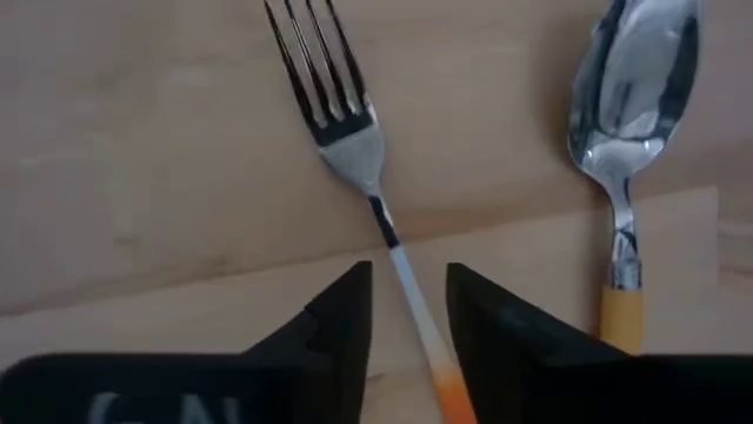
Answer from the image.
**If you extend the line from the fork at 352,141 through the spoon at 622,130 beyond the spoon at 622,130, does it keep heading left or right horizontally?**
right

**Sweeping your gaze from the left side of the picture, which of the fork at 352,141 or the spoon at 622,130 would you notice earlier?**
the fork

